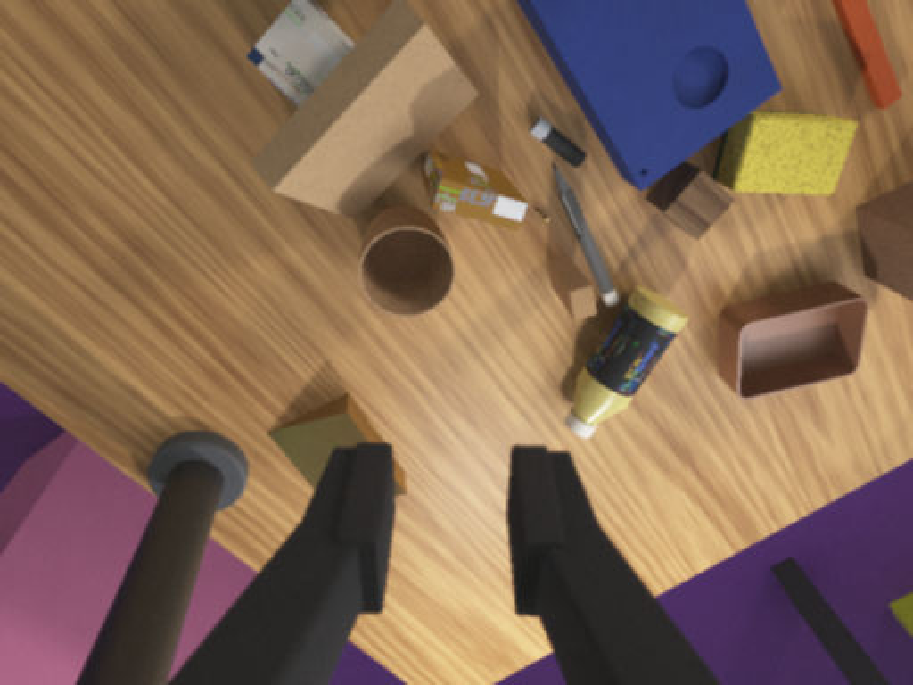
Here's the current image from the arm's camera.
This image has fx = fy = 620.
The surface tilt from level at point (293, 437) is 20 deg.
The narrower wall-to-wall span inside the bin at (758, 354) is 8.2 cm.
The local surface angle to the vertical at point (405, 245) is 90 deg.
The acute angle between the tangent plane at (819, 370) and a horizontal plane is 89 deg.
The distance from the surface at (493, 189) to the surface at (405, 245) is 12.1 cm.
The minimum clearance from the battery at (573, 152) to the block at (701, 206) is 7.0 cm.
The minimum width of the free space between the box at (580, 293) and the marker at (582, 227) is 1.3 cm.
